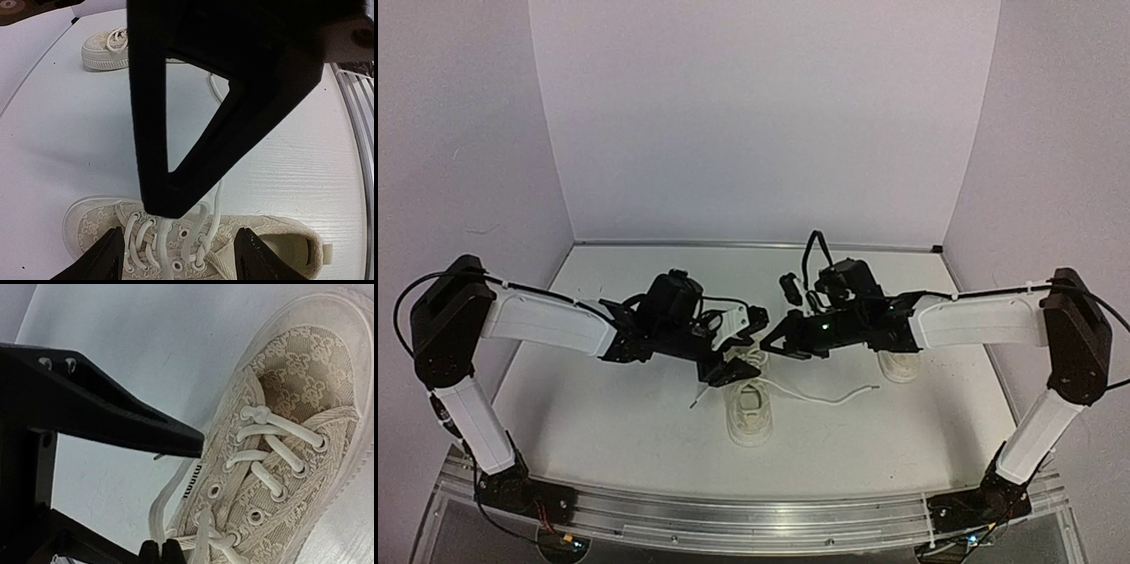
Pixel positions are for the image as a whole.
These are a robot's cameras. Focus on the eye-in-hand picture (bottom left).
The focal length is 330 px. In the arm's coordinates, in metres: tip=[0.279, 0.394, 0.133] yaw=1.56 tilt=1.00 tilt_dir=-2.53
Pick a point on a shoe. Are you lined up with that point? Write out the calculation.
Shoe: pixel (313, 394)
Spot straight below the gripper: (271, 521)
Offset right in the picture ~ 0.022 m
Offset up in the picture ~ 0.064 m
Picture right, in the arm's axes = (cos(yaw), sin(yaw)) = (cos(1.56), sin(1.56)) = (0.011, 1.000)
Picture up, in the arm's axes = (-sin(yaw), cos(yaw)) = (-1.000, 0.011)
Move = offset right * picture right + offset up * picture up = 0.022 * (0.011, 1.000) + 0.064 * (-1.000, 0.011) = (-0.064, 0.023) m
Goal = tip + move = (0.279, 0.394) + (-0.064, 0.023) = (0.215, 0.417) m
Length of the move = sqrt((-0.064)**2 + 0.023**2) = 0.068 m
Lined up (within 0.02 m)? 0.068 >= 0.02, so no
